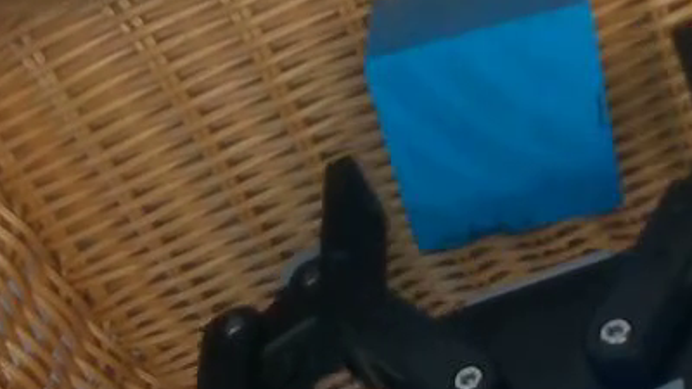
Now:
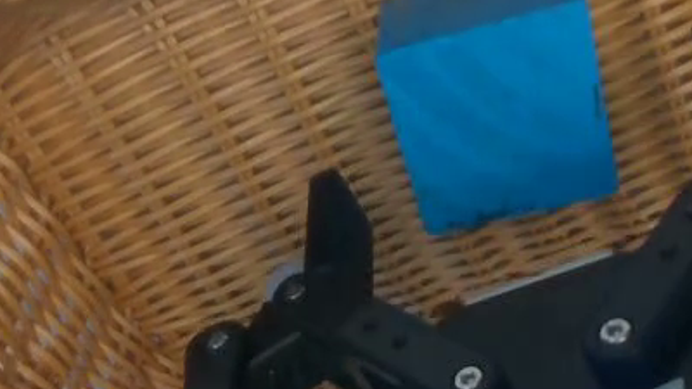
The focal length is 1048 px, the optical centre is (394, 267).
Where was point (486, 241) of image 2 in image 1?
[482, 252]
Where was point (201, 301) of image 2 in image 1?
[184, 314]
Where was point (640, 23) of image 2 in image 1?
[646, 24]
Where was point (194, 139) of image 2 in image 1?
[175, 145]
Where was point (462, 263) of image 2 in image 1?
[458, 275]
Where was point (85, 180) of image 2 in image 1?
[60, 188]
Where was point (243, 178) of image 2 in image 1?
[226, 187]
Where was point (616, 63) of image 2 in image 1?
[621, 65]
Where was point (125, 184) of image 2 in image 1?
[102, 192]
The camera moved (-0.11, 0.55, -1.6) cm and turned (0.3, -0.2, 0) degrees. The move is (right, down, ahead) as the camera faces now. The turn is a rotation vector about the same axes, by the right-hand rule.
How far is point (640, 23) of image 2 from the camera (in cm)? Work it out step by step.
In image 1: (646, 24)
Lens distortion: small
With the camera's turn undone = (646, 24) rotated by (-0.3, 0.2, 0) degrees = (650, 30)
Disparity in x = 650 - 640 = 10 px
Pixels from centre = 650 - 394 = 256 px
Depth = (focal length * move right - pixels from centre * move ahead) / disparity = (1048 * (-0.11) - 256 * (-1.6)) / 10 = (-115.28 - (-409.6)) / 10 = 294.32 / 10 = 29.4 cm
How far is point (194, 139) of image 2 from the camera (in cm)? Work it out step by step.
In image 1: (175, 145)
Lens distortion: small
With the camera's turn undone = (175, 145) rotated by (-0.3, 0.2, 0) degrees = (179, 151)
Disparity in x = 179 - 194 = -15 px
Pixels from centre = 179 - 394 = -215 px
Depth = (focal length * move right - pixels from centre * move ahead) / disparity = (1048 * (-0.11) - (-215) * (-1.6)) / (-15) = (-115.28 - 344) / (-15) = -459.28 / (-15) = 30.6 cm
